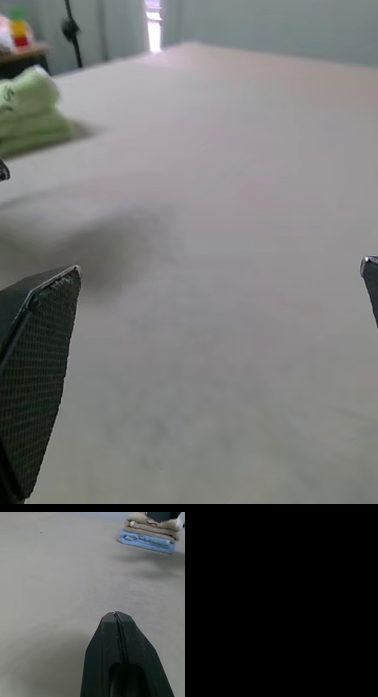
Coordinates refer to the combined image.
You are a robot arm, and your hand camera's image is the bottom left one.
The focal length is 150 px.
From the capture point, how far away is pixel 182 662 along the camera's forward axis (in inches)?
6.29

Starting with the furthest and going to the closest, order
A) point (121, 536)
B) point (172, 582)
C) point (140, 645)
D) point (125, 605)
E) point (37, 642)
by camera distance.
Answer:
point (121, 536) → point (172, 582) → point (125, 605) → point (37, 642) → point (140, 645)

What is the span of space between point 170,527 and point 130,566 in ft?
0.613

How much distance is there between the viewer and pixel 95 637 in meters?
0.074

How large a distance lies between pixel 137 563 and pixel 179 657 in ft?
0.778

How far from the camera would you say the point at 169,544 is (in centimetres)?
40.7

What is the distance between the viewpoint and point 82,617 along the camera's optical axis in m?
0.202

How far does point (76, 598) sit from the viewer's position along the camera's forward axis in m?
0.233

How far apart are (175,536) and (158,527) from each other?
5.2 centimetres

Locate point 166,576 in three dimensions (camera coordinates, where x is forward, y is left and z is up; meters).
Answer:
(0.300, -0.149, 0.056)

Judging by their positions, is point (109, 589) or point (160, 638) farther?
point (109, 589)

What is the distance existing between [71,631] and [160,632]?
0.113m

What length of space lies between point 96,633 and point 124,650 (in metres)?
0.019

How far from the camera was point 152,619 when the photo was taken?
0.207 m

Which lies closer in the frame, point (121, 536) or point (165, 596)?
point (165, 596)

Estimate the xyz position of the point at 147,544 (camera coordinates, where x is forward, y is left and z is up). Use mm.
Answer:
(428, -159, 174)

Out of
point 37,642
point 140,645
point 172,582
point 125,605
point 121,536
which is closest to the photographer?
point 140,645

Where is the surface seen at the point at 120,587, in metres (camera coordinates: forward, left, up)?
(0.261, -0.048, 0.030)

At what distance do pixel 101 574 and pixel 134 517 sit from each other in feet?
0.820

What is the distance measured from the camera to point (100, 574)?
0.289 metres

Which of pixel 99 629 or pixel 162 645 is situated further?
pixel 162 645

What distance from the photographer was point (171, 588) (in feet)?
0.885

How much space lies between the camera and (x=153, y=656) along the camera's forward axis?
0.061m
